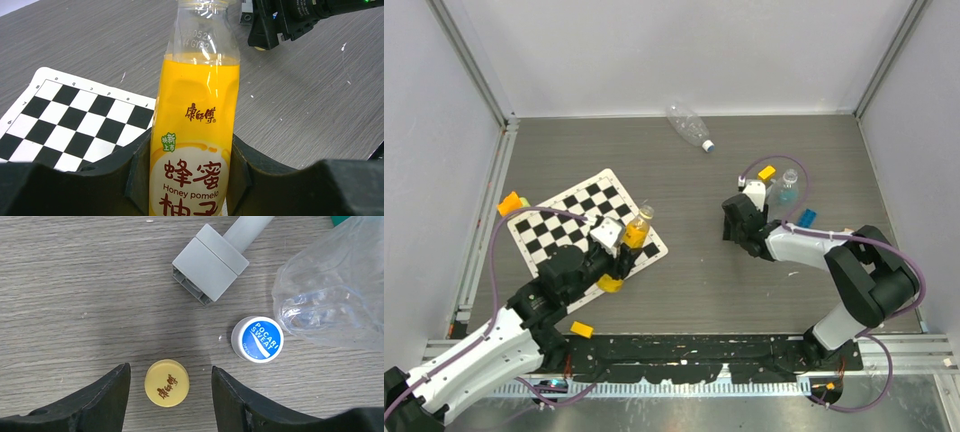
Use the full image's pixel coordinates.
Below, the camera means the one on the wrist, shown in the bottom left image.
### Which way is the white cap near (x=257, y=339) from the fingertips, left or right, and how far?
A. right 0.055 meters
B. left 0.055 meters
A. right 0.055 meters

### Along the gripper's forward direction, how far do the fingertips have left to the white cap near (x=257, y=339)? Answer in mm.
13 millimeters

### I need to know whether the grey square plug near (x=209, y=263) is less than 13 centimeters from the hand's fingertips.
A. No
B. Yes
B. Yes

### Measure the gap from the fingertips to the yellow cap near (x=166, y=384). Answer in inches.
0.3 inches

